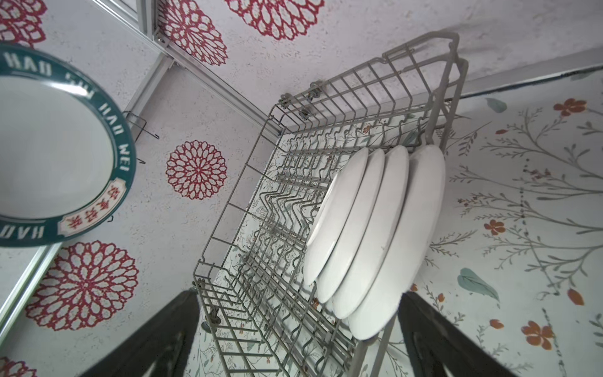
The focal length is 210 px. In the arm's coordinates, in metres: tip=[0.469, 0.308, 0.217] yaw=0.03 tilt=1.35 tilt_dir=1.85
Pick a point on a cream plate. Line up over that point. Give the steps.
Cream plate: pixel (377, 308)
Where the gripper would land: (453, 350)
Gap right in the image ≈ -0.007 m
Gap up in the image ≈ 0.015 m
Image right, in the arm's axes = (cos(yaw), sin(yaw)) = (cos(0.03), sin(0.03)) = (1.000, 0.030)
Image up, in the arm's axes = (-sin(yaw), cos(yaw)) = (-0.030, 1.000)
Move = gap right * image right + gap up * image up = -0.007 * (1.000, 0.030) + 0.015 * (-0.030, 1.000) = (-0.007, 0.015) m
Target = tip + move = (0.469, 0.308) + (-0.007, 0.015) = (0.462, 0.323) m
Length of the move = sqrt((-0.007)^2 + 0.015^2) = 0.017 m
Lined up already (within 0.02 m)? 0.017 < 0.02, so yes
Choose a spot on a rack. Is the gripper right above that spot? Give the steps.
Rack: pixel (382, 105)
Where the gripper would land: (453, 350)
Gap right in the image ≈ 0.049 m (measured in the arm's xy plane; from this camera angle, the point appears left of the landing spot)
Gap up in the image ≈ 0.337 m
Image right, in the arm's axes = (cos(yaw), sin(yaw)) = (cos(0.03), sin(0.03)) = (1.000, 0.030)
Image up, in the arm's axes = (-sin(yaw), cos(yaw)) = (-0.030, 1.000)
Move = gap right * image right + gap up * image up = 0.049 * (1.000, 0.030) + 0.337 * (-0.030, 1.000) = (0.039, 0.338) m
Target = tip + move = (0.469, 0.308) + (0.039, 0.338) = (0.508, 0.646) m
Length of the move = sqrt(0.039^2 + 0.338^2) = 0.340 m
Lined up (within 0.02 m)? 0.340 >= 0.02, so no
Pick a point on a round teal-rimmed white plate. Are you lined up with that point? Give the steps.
Round teal-rimmed white plate: pixel (67, 153)
Where the gripper would land: (453, 350)
Gap right in the image ≈ -0.188 m
Gap up in the image ≈ 0.147 m
Image right, in the arm's axes = (cos(yaw), sin(yaw)) = (cos(0.03), sin(0.03)) = (1.000, 0.030)
Image up, in the arm's axes = (-sin(yaw), cos(yaw)) = (-0.030, 1.000)
Move = gap right * image right + gap up * image up = -0.188 * (1.000, 0.030) + 0.147 * (-0.030, 1.000) = (-0.192, 0.141) m
Target = tip + move = (0.469, 0.308) + (-0.192, 0.141) = (0.277, 0.449) m
Length of the move = sqrt((-0.192)^2 + 0.141^2) = 0.238 m
Lined up (within 0.02 m)? 0.238 >= 0.02, so no
